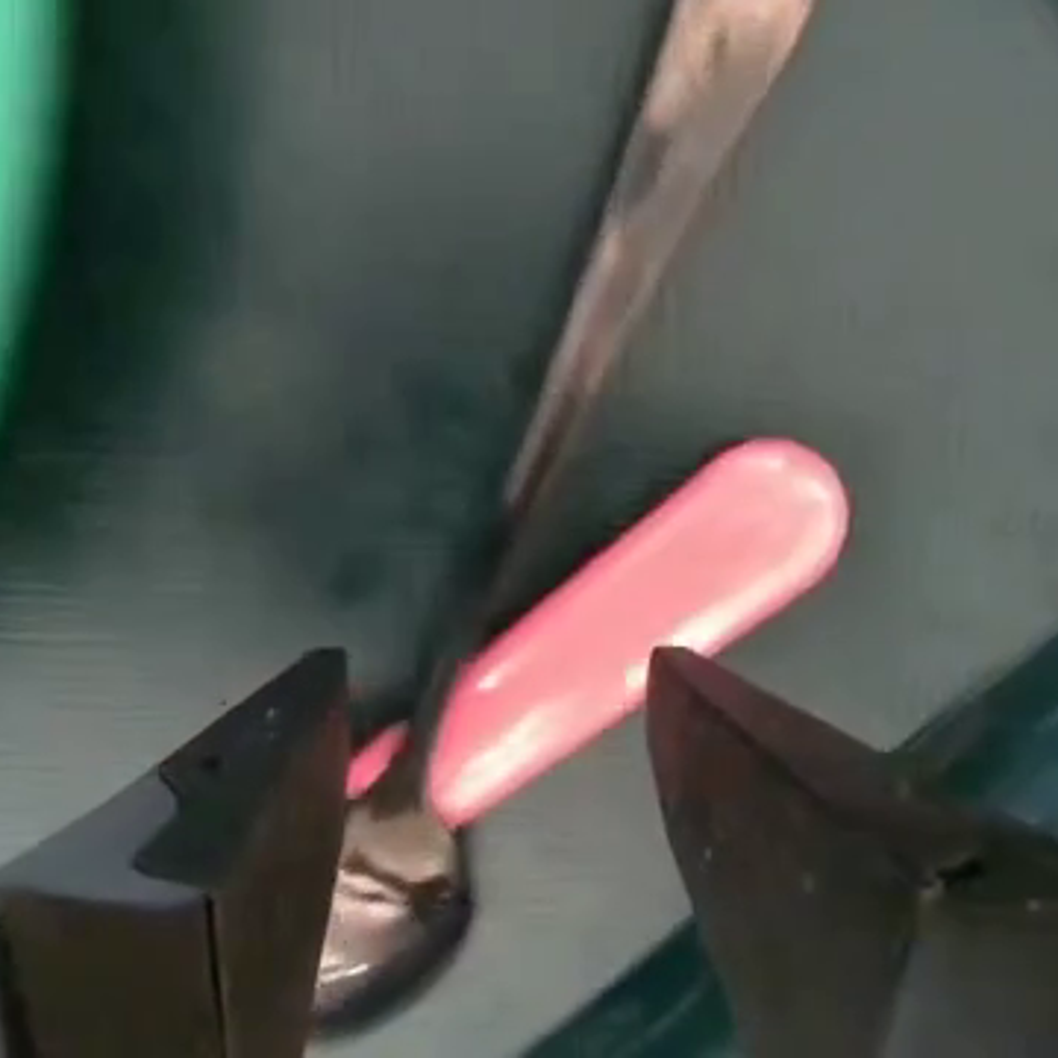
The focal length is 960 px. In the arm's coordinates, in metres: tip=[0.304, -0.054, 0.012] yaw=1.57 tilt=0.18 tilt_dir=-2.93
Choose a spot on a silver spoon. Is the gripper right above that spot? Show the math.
Silver spoon: at (636, 207)
Where the gripper would land: (504, 662)
Error right in the image ≈ 0.016 m
Error up in the image ≈ 0.058 m
Image right, in the arm's axes = (cos(yaw), sin(yaw)) = (cos(1.57), sin(1.57)) = (0.001, 1.000)
Image up, in the arm's axes = (-sin(yaw), cos(yaw)) = (-1.000, 0.001)
Move = error right · image right + error up · image up = 0.016 · (0.001, 1.000) + 0.058 · (-1.000, 0.001) = (-0.058, 0.016) m
New position = tip + move = (0.304, -0.054) + (-0.058, 0.016) = (0.246, -0.038) m
Length of the move = √((-0.058)² + 0.016²) = 0.060 m
Lined up (within 0.02 m)? 0.060 ≥ 0.02, so no
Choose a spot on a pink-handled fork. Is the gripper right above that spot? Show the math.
Pink-handled fork: at (636, 618)
Where the gripper would land: (504, 662)
Error right in the image ≈ 0.017 m
Error up in the image ≈ 0.006 m
Image right, in the arm's axes = (cos(yaw), sin(yaw)) = (cos(1.57), sin(1.57)) = (0.001, 1.000)
Image up, in the arm's axes = (-sin(yaw), cos(yaw)) = (-1.000, 0.001)
Move = error right · image right + error up · image up = 0.017 · (0.001, 1.000) + 0.006 · (-1.000, 0.001) = (-0.006, 0.017) m
New position = tip + move = (0.304, -0.054) + (-0.006, 0.017) = (0.298, -0.037) m
Length of the move = √((-0.006)² + 0.017²) = 0.018 m
Lined up (within 0.02 m)? 0.018 < 0.02, so yes
